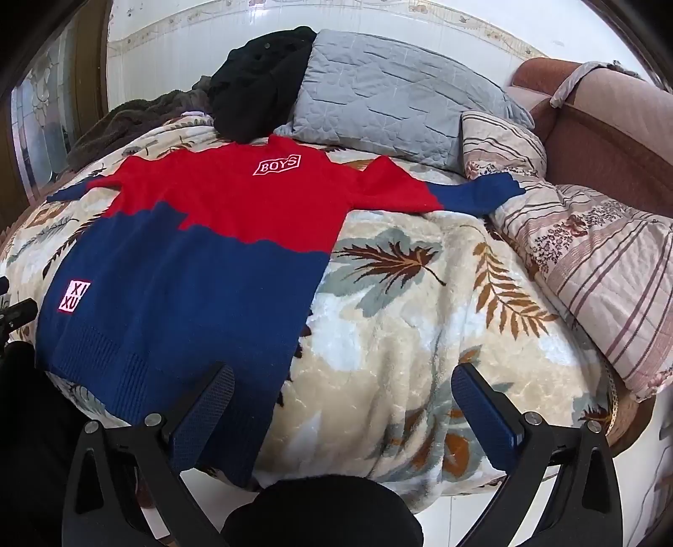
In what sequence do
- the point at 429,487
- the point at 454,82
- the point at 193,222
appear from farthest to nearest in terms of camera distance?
1. the point at 454,82
2. the point at 193,222
3. the point at 429,487

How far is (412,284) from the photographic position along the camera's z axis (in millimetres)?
243

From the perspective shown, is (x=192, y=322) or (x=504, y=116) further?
(x=504, y=116)

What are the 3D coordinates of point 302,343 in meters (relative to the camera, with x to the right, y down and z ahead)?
(-0.029, 0.043, 0.194)

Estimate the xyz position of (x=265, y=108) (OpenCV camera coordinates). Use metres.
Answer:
(-0.175, -0.412, 0.473)

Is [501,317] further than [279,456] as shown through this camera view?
Yes

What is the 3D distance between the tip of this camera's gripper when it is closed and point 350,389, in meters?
0.059

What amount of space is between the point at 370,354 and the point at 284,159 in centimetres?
36.0

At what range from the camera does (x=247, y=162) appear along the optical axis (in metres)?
0.407

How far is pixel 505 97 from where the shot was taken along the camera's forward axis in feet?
1.501

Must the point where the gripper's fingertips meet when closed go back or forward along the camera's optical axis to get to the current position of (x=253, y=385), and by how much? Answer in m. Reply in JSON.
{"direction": "forward", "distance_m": 0.030}

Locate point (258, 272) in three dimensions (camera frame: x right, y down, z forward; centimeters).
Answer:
(-7.4, -1.3, 22.3)

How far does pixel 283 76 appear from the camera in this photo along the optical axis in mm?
458

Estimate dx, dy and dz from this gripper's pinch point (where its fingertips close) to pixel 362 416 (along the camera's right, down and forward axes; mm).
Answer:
(14, 54, 36)

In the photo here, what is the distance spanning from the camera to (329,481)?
5.71 inches

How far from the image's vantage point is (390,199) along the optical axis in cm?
35.7

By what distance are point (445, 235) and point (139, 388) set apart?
36.3cm

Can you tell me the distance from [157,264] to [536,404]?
38.2 centimetres

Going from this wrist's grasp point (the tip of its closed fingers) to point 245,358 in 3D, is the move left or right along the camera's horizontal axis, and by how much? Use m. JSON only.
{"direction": "left", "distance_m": 0.068}

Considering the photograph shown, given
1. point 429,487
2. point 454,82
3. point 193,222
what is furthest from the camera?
point 454,82

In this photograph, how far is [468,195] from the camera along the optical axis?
410mm

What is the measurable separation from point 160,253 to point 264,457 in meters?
0.220

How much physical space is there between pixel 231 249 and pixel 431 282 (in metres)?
0.202

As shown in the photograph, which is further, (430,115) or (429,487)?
(430,115)

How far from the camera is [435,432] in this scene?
0.160m

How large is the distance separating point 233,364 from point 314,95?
0.575 m

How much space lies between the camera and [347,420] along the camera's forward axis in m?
0.162
